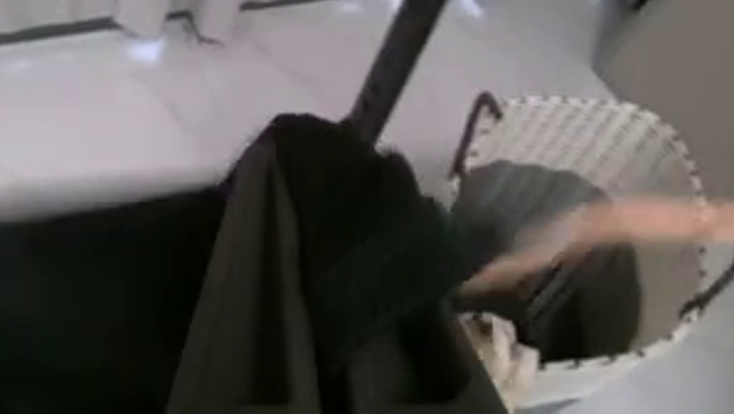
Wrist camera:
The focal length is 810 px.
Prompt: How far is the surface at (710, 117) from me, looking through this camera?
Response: 1804 millimetres

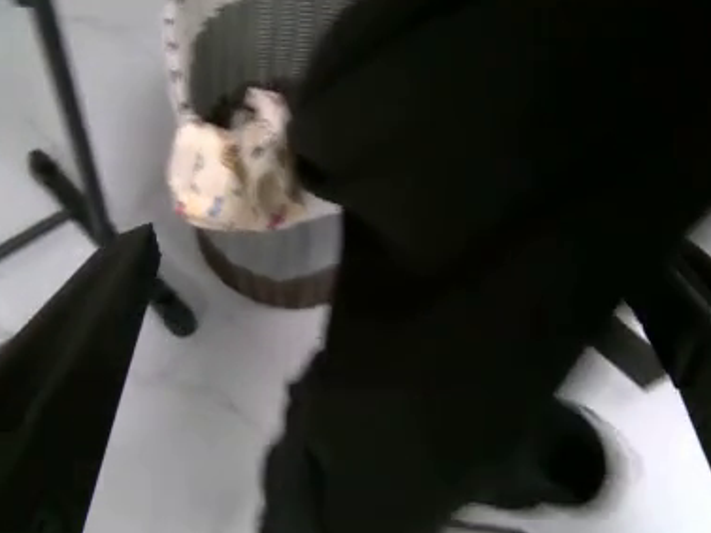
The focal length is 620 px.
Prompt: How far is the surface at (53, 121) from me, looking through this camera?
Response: 1068 millimetres

